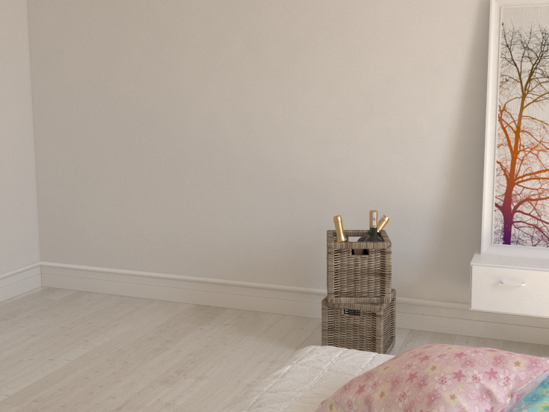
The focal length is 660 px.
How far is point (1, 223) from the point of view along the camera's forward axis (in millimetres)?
3847

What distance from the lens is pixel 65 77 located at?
12.7 ft

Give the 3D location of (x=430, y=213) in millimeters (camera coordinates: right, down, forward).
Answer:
(758, 38, 3175)

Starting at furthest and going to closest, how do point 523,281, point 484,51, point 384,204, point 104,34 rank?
point 104,34 > point 384,204 > point 484,51 > point 523,281

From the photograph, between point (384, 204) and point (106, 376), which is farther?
point (384, 204)

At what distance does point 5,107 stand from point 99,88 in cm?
54

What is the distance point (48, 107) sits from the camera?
156 inches

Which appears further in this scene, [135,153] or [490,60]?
[135,153]

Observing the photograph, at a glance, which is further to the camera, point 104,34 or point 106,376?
point 104,34

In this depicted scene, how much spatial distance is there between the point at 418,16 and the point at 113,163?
1.91 meters

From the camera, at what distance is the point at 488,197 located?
2.93 m

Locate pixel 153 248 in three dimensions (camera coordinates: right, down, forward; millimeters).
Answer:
(-689, 242, 3826)

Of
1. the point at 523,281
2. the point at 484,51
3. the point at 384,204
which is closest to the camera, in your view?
the point at 523,281

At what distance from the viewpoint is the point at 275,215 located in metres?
3.50

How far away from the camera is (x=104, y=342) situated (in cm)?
322

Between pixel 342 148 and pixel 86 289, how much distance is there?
1.82 meters

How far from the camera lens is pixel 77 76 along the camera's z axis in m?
3.84

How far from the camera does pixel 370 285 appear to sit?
2.86 m

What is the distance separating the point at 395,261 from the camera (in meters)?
3.28

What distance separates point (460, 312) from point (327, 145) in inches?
41.4

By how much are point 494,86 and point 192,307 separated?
199 centimetres

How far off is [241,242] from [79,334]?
3.04 feet

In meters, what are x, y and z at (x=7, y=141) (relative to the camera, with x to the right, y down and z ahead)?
(-1.52, -0.37, 3.85)
